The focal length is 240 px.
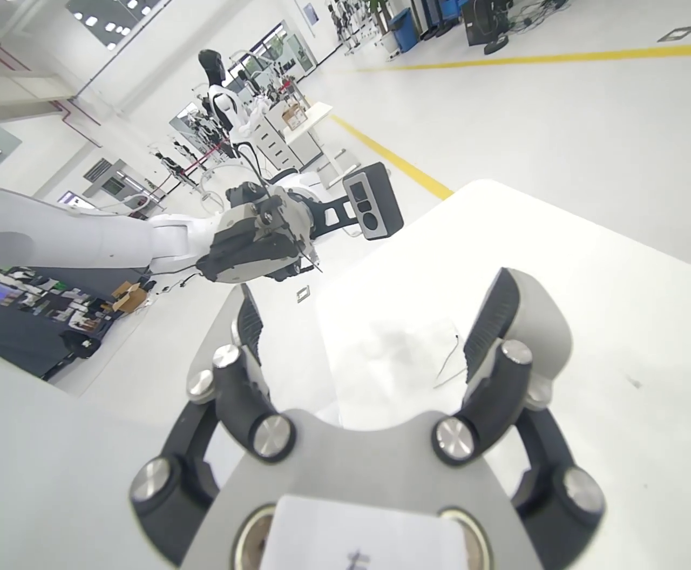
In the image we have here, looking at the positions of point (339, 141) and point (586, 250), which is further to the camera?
point (339, 141)

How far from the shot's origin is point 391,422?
414 millimetres

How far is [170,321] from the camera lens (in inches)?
112.42

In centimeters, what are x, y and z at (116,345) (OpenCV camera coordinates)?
(-328.6, 104.5, 317.1)

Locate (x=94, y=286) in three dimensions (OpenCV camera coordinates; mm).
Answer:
(-3937, 289, 3482)

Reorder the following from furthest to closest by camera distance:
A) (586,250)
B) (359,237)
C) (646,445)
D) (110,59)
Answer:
(110,59) > (359,237) > (586,250) > (646,445)

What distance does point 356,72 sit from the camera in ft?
17.690

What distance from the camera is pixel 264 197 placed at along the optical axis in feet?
0.679

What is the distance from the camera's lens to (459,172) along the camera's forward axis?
1.864m

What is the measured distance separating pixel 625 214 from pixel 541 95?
1367mm

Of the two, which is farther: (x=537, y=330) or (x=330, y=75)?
(x=330, y=75)

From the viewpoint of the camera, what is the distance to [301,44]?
5665mm

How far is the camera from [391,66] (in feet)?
14.659

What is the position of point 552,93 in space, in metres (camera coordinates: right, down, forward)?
(1.427, -1.329, 1.847)

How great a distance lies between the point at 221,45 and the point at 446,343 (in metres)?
7.360

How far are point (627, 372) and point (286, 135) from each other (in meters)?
3.170

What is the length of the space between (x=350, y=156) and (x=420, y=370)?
310.9 centimetres

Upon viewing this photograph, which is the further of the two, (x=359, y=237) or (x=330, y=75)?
(x=330, y=75)

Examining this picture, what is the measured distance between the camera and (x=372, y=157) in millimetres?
2773

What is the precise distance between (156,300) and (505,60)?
531.6cm

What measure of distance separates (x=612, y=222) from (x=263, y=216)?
5.013ft

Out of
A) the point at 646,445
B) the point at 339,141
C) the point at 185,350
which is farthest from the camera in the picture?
the point at 339,141

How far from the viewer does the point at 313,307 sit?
5.834 feet
